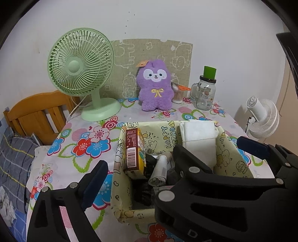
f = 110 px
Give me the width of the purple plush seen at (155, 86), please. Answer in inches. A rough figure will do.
Around 5 in.
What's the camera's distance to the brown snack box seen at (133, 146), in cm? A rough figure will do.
Around 16 cm.
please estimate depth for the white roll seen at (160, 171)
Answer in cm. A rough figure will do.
Around 17 cm.
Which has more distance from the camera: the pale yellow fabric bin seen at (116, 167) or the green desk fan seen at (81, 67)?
The green desk fan.
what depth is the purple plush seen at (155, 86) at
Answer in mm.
Around 396 mm.
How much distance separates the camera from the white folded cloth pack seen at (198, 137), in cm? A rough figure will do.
Around 18 cm.
